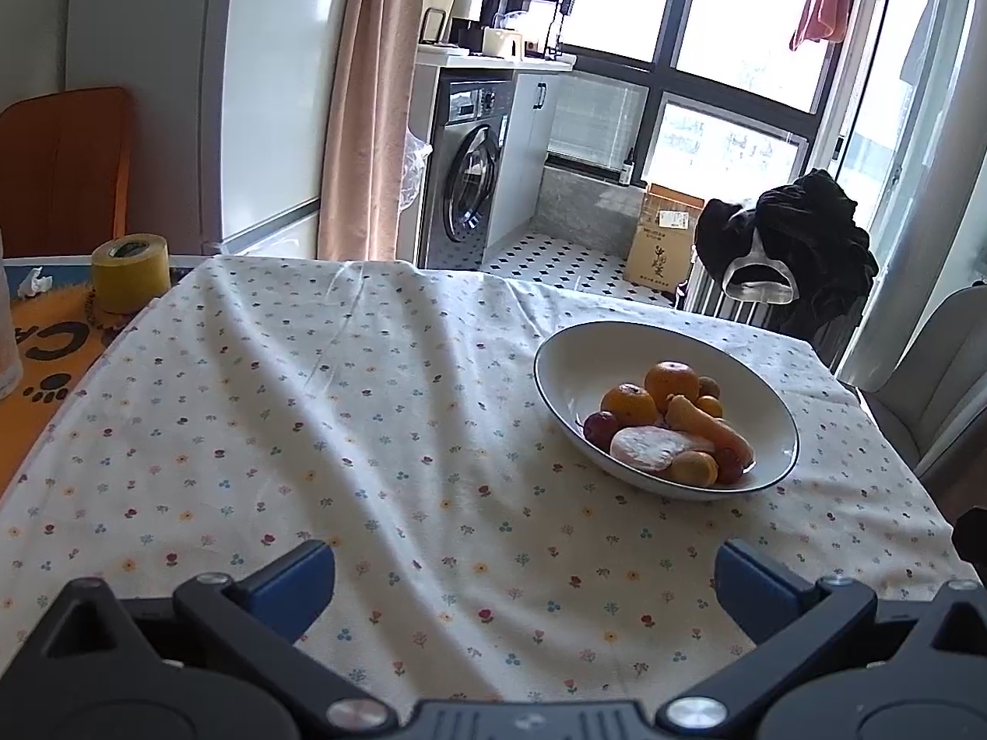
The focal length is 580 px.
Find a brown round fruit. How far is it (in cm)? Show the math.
Pixel: (626, 402)
Opposite edges: (600, 405), (655, 405)
Size in pixels = 655 - 600 = 55 px
Real size ≈ 4.0 cm
Depth = focal length × real size / size in pixels = 580 × 4.0 / 55 = 42.2 cm
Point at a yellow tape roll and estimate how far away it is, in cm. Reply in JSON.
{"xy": [133, 265], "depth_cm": 42.5}
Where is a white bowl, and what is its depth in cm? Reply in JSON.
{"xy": [578, 363], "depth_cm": 45.8}
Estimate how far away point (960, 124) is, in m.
0.93
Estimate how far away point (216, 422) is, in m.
0.35
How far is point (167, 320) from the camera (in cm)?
42.5
